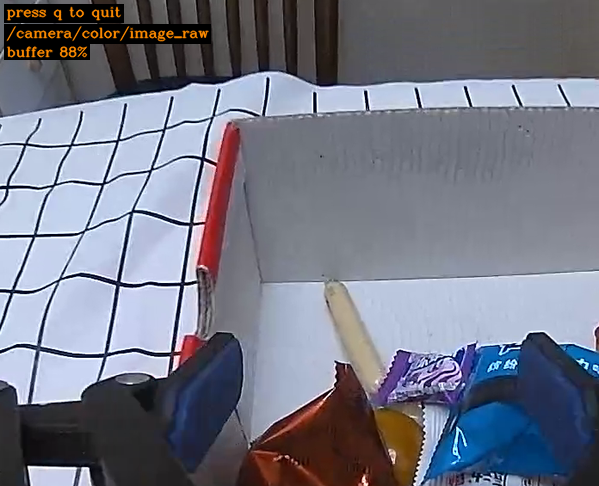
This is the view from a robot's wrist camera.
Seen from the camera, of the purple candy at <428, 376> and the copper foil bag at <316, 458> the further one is the purple candy.
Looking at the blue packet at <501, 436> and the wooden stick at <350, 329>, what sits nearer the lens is the blue packet.
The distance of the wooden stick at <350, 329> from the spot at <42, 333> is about 16.7 centimeters.
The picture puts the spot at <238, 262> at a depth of 27.6 centimeters.
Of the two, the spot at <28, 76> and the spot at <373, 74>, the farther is the spot at <373, 74>.
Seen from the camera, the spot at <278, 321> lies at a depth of 33.0 centimeters.
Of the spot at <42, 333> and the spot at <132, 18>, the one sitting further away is the spot at <132, 18>.
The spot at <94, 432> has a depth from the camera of 8.6 centimeters.
